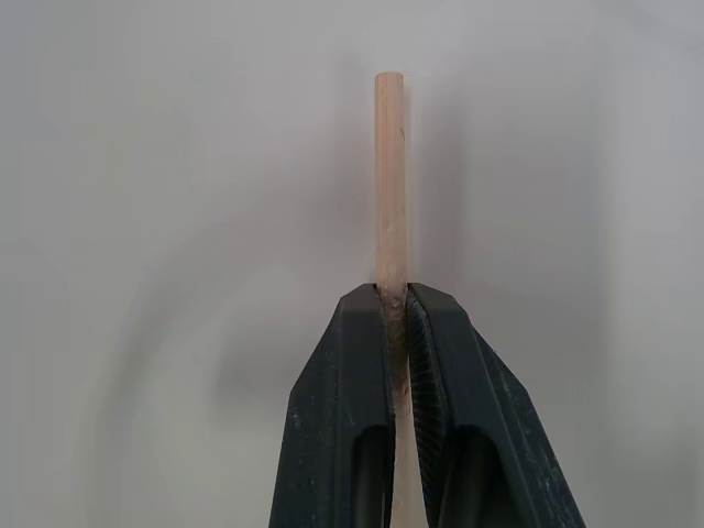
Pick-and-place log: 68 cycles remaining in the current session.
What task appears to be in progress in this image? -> The gripper appears to be holding a thin wooden stick above a pale surface.
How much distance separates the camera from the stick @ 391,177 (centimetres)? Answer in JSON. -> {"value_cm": 9.9}
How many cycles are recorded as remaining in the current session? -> There are 68 cycles remaining in the current session.
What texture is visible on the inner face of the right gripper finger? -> Fine ridges
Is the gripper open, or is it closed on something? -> Closed on an object
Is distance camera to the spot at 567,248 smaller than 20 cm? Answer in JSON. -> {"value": true}
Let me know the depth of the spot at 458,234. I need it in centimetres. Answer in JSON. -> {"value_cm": 10.6}
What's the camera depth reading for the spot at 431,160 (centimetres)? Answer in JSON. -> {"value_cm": 10.9}
